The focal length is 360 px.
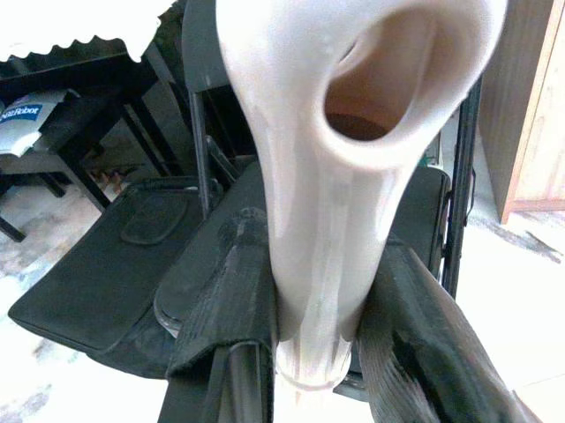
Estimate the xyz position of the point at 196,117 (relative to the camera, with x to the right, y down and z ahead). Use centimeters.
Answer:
(-14.9, -16.4, 61.4)

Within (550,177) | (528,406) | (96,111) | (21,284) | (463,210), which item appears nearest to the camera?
(463,210)

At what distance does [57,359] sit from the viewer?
1001mm

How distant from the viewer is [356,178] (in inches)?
2.12

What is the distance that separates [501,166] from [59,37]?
1.05 metres

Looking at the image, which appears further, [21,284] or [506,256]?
[21,284]

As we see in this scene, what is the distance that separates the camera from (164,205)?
99.1 centimetres

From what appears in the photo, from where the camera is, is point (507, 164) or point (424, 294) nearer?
point (424, 294)

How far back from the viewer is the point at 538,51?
2.092 ft

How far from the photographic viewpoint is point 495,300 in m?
0.82

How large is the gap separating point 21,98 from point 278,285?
1245 millimetres

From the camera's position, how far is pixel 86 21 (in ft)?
2.19

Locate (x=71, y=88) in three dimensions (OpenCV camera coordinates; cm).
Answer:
(-60.7, -35.7, 102.1)

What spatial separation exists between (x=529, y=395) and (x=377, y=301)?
82.1cm

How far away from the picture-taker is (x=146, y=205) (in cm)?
101.0

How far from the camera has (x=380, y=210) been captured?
0.187ft

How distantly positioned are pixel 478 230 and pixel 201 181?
2.425ft

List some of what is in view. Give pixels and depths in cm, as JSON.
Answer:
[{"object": "handle", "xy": [318, 219], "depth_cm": 5.6}]
